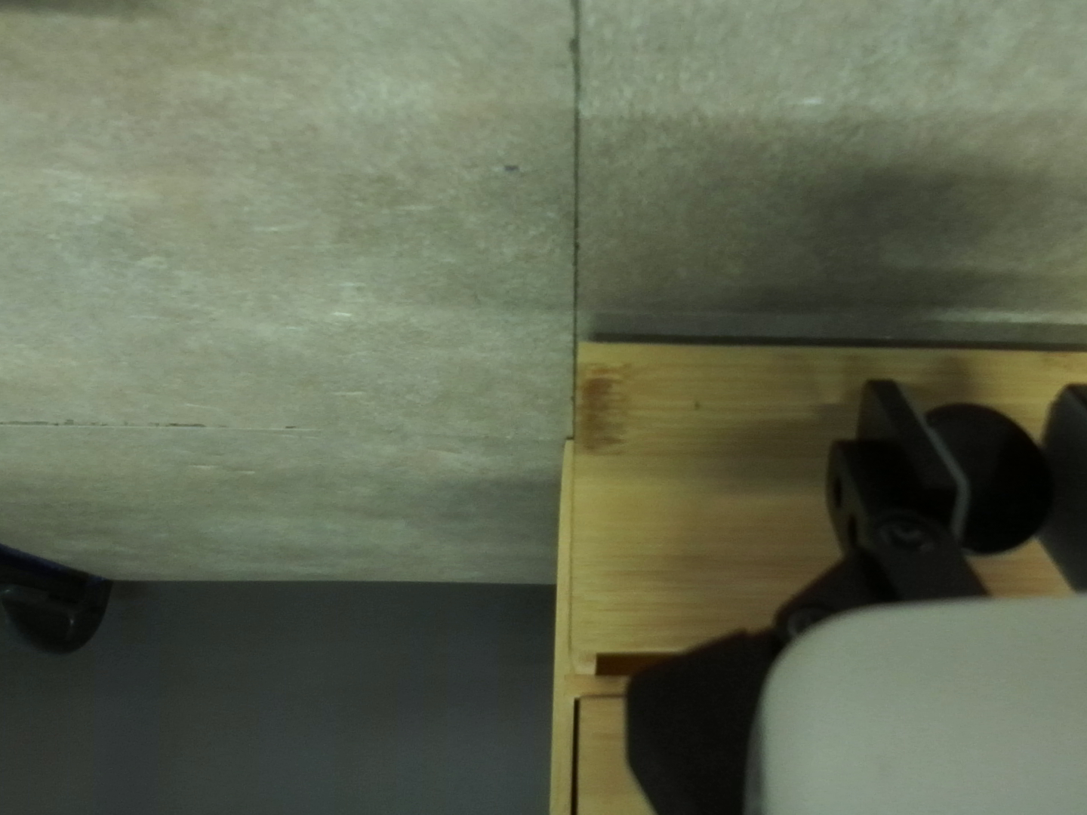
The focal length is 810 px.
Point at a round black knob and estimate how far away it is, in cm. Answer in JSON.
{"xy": [999, 484], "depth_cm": 15.6}
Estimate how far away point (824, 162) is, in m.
0.145
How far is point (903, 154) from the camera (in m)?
0.144
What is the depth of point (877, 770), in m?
0.067
